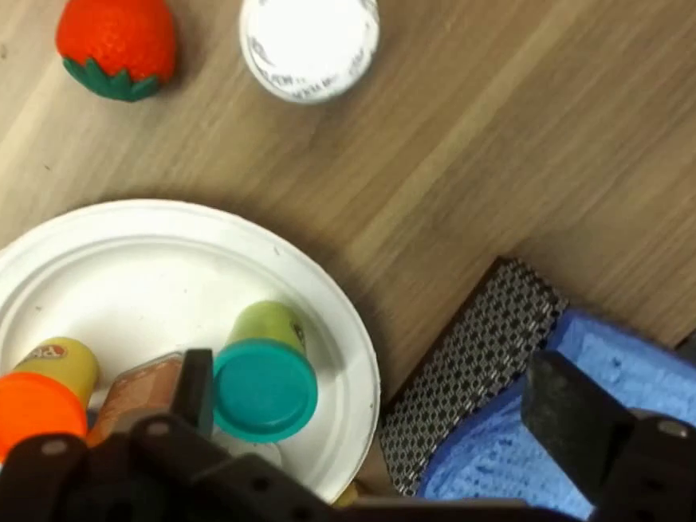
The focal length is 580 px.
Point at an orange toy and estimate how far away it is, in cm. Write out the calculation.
Location: (115, 33)
Endpoints: (58, 51), (174, 51)
Size in the image = 174 - 58 = 116 px
True size ≈ 4.4 cm
Distance = focal length * true size / size in the image = 580 * 4.4 / 116 = 22.0 cm
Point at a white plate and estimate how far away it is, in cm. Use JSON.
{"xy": [132, 277], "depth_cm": 29.3}
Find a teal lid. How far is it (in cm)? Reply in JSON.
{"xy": [263, 373], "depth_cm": 23.6}
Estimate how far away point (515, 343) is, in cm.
24.1
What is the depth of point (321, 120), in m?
0.27
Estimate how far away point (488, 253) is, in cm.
28.9
